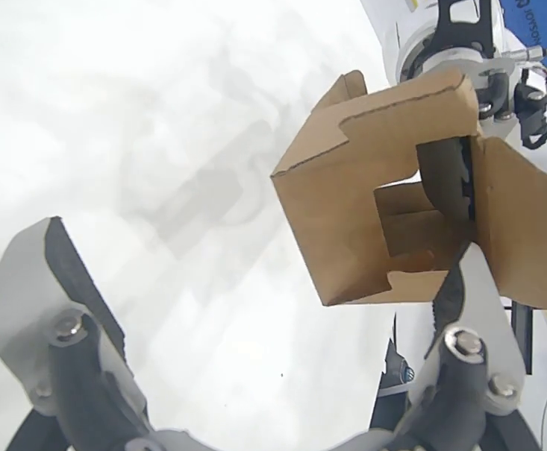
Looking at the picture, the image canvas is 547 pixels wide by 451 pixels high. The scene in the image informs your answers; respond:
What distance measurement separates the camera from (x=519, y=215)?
0.389 feet

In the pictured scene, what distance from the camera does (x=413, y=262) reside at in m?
0.173

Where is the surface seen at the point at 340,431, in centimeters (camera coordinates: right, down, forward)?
(7.6, 23.2, 39.6)

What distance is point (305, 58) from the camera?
441mm

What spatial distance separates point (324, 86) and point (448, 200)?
334 millimetres

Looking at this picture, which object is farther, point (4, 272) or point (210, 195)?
point (210, 195)

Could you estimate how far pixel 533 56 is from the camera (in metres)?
0.251

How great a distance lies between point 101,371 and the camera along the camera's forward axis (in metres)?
0.076

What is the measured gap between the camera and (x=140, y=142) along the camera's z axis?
0.263 meters

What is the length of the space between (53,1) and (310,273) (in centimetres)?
24.2

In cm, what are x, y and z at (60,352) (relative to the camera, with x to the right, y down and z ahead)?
(-4.4, 2.6, 7.2)

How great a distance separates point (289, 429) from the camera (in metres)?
0.336

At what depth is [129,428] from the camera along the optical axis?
6.8 cm

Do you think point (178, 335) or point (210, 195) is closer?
point (178, 335)

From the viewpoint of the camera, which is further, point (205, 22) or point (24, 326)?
point (205, 22)

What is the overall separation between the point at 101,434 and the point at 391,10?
274.0 centimetres

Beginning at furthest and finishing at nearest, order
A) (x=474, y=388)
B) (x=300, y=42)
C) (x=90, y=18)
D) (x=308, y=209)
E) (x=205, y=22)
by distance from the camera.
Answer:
(x=300, y=42) > (x=205, y=22) > (x=90, y=18) > (x=308, y=209) > (x=474, y=388)

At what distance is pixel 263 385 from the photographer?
1.046 feet

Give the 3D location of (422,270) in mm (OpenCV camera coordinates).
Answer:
(72, 22, 170)

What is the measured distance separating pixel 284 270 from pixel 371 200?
224 millimetres

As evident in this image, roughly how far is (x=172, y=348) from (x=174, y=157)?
0.145m

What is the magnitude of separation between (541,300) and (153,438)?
0.446 feet

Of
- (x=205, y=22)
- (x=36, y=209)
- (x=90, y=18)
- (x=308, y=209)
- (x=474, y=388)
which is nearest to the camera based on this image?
(x=474, y=388)
